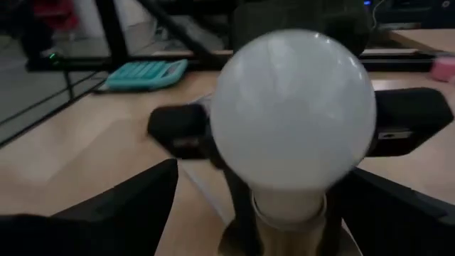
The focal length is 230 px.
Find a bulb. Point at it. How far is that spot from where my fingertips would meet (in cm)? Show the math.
Where the fingertips would meet: pixel (250, 168), depth ~ 10.9 cm
Bulb: pixel (293, 112), depth ~ 7.0 cm
Ahead = object depth - fingertip depth = 7.0 - 10.9 = -3.9 cm
Right of the fingertips ~ 0.9 cm
Down from the fingertips ~ -2.4 cm
Total distance = sqrt(ahead**2 + right**2 + down**2) = sqrt((-3.9)**2 + 0.9**2 + (-2.4)**2) = 4.7 cm
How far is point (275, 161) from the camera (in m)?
0.074
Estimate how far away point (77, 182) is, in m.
0.247
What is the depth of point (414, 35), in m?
0.730
